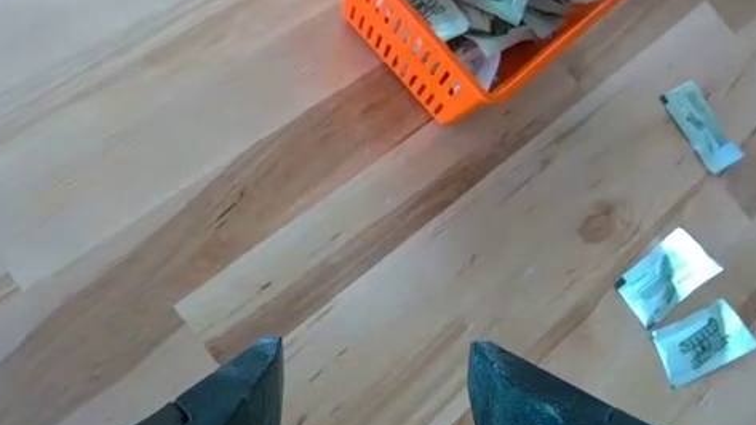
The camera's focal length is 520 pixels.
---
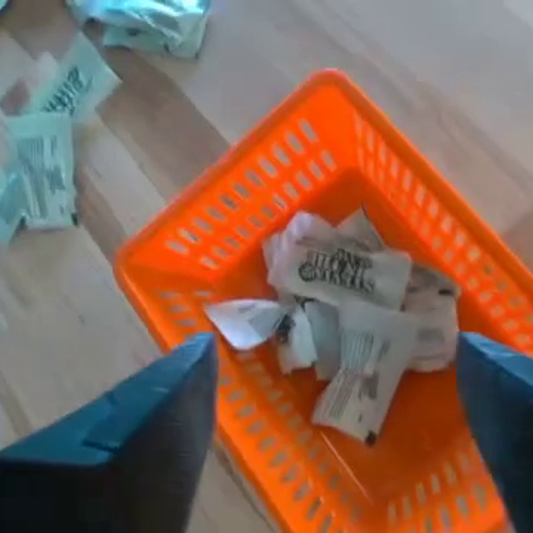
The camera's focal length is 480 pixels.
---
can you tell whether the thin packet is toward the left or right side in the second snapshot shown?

left

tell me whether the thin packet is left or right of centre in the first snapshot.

right

